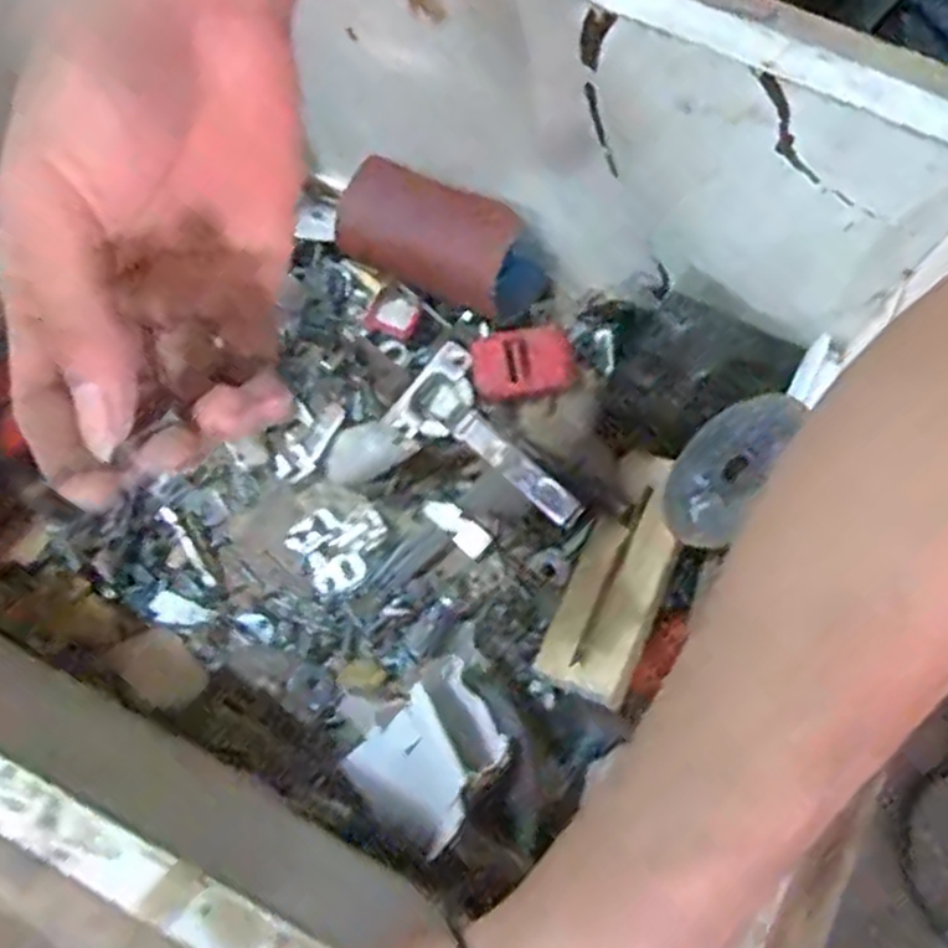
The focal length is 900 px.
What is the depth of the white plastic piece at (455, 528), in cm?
50.8
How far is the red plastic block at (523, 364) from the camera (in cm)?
48.2
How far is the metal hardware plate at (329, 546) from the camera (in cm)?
50.6
